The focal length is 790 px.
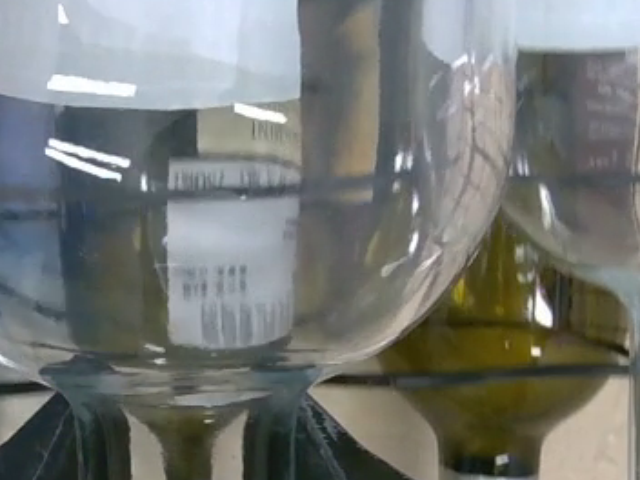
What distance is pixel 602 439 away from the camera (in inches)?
12.22

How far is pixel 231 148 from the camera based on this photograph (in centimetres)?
14.2

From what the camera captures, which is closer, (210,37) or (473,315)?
(210,37)

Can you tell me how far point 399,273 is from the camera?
0.496 feet

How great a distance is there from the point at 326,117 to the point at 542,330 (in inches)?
4.48

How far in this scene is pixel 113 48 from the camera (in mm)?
136

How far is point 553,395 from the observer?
0.761 feet

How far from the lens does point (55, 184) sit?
5.31 inches

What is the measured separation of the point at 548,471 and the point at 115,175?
229mm

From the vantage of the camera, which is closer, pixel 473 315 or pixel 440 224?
pixel 440 224

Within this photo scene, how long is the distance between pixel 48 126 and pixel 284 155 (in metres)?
0.042

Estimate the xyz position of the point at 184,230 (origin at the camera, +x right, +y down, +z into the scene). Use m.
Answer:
(-0.025, -0.002, 0.141)

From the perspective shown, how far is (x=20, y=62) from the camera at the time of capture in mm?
133

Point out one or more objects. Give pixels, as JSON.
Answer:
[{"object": "clear wine bottle", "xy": [139, 130]}]

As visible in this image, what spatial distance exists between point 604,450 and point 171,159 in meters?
0.235

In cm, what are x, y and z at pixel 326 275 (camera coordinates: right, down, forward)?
(0.1, 0.7, 14.8)

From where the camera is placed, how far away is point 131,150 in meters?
0.138
